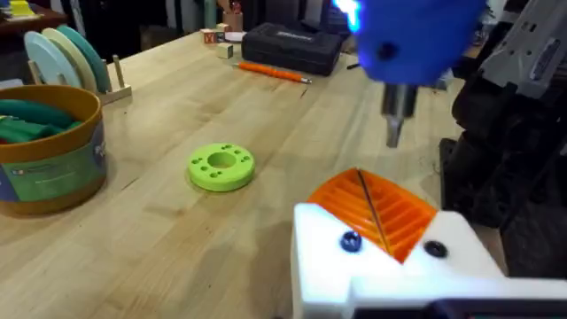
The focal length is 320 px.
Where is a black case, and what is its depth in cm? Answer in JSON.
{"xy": [292, 48], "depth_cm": 75.9}
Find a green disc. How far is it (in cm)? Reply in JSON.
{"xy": [222, 167], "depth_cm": 44.7}
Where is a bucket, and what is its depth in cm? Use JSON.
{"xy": [52, 151], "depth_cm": 31.0}
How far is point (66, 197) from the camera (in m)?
0.350
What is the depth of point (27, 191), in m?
0.322
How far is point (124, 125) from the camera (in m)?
0.515
